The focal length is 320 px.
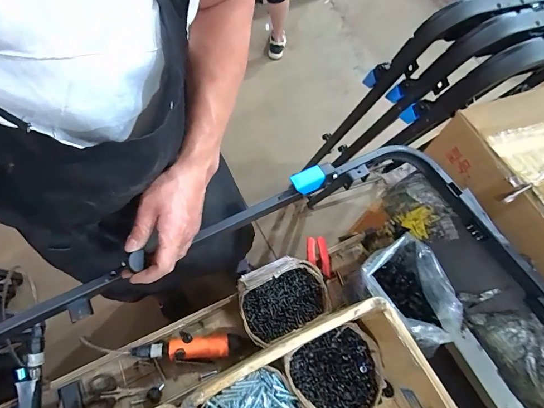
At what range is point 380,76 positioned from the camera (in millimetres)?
762

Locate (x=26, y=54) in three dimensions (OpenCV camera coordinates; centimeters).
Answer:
(-15.6, -9.5, 19.6)

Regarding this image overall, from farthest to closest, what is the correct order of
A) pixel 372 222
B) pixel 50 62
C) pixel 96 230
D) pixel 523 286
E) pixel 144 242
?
pixel 372 222 → pixel 523 286 → pixel 96 230 → pixel 144 242 → pixel 50 62

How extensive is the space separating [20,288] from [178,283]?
2.536 feet

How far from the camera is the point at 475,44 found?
62.8cm

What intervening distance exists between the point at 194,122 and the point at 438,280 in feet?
1.591

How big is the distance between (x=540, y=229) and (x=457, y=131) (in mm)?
217

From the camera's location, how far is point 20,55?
19.3 centimetres

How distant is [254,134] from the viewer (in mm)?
2271

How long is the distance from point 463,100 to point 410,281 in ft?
1.211

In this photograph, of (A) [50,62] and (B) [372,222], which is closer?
(A) [50,62]

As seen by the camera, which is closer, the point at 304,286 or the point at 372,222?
the point at 304,286

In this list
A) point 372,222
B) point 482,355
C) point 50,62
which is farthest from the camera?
point 372,222

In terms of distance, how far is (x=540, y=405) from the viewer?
500 mm

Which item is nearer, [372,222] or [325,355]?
[325,355]

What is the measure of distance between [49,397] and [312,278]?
1.821 feet

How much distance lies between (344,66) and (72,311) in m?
2.018

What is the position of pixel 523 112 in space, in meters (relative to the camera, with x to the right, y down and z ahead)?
(0.607, -0.221, 0.821)

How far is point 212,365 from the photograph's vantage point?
2.121 ft

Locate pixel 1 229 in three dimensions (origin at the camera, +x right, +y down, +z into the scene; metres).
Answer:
(-0.925, 0.087, 1.048)

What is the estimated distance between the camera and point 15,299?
51.09 inches

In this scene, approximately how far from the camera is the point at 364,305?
20.47 inches

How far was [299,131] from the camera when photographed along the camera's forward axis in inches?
83.89
